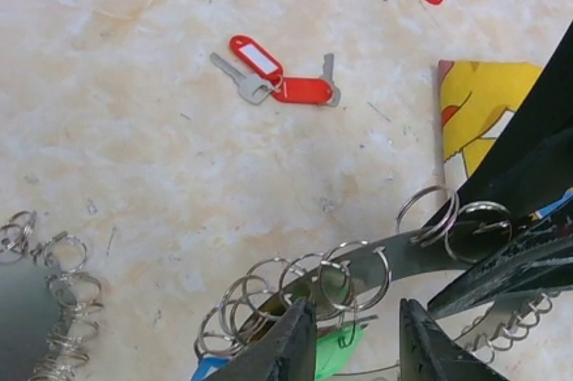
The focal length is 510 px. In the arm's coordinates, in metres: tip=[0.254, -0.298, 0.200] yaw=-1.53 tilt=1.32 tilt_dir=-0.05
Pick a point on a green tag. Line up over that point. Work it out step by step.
Green tag: pixel (336, 351)
Where the gripper would land: (344, 325)
Error right in the image: about 0.003 m
Error up in the image: about -0.004 m
Image right, in the arm's axes = (cos(yaw), sin(yaw)) = (cos(-1.53), sin(-1.53)) = (0.041, -0.999)
Image up, in the arm's axes = (-sin(yaw), cos(yaw)) = (0.999, 0.041)
Move = error right * image right + error up * image up = 0.003 * (0.041, -0.999) + (-0.004) * (0.999, 0.041) = (-0.004, -0.003) m
Goal = tip + move = (0.254, -0.298) + (-0.004, -0.003) = (0.250, -0.301) m
Length of the move = sqrt((-0.004)^2 + (-0.003)^2) = 0.005 m
Lined up to begin with (within 0.02 m)? 0.005 < 0.02, so yes
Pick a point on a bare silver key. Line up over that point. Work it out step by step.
Bare silver key: pixel (253, 89)
Where the gripper would land: (344, 325)
Error right in the image: about -0.024 m
Error up in the image: about 0.223 m
Image right, in the arm's axes = (cos(yaw), sin(yaw)) = (cos(-1.53), sin(-1.53)) = (0.041, -0.999)
Image up, in the arm's axes = (-sin(yaw), cos(yaw)) = (0.999, 0.041)
Move = error right * image right + error up * image up = -0.024 * (0.041, -0.999) + 0.223 * (0.999, 0.041) = (0.222, 0.033) m
Goal = tip + move = (0.254, -0.298) + (0.222, 0.033) = (0.476, -0.265) m
Length of the move = sqrt(0.222^2 + 0.033^2) = 0.224 m
Lined up to begin with (within 0.02 m)? 0.224 >= 0.02, so no
